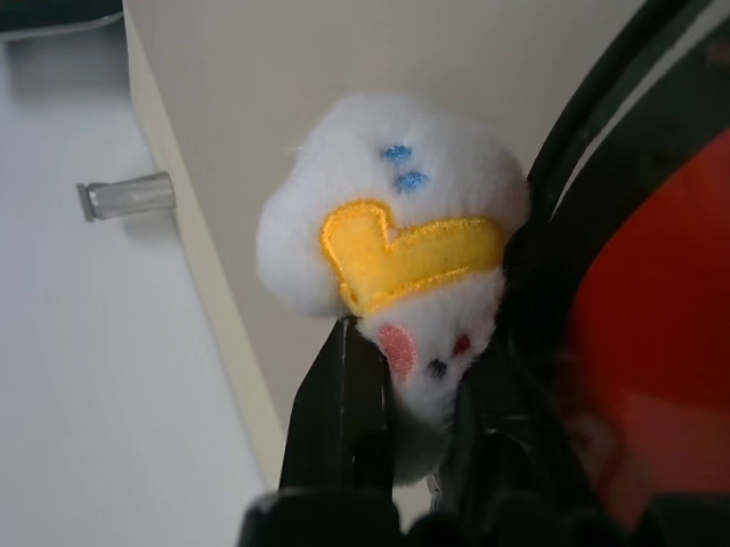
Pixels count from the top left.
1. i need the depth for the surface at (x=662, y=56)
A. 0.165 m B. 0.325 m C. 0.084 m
C
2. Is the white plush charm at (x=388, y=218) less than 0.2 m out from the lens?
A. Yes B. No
A
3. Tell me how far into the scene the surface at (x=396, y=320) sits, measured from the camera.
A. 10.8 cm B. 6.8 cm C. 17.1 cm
B
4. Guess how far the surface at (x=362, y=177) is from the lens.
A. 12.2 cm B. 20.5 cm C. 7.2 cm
C
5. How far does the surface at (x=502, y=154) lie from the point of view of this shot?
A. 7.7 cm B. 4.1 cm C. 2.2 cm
A
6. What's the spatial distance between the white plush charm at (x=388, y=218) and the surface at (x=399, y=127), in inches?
0.6 in
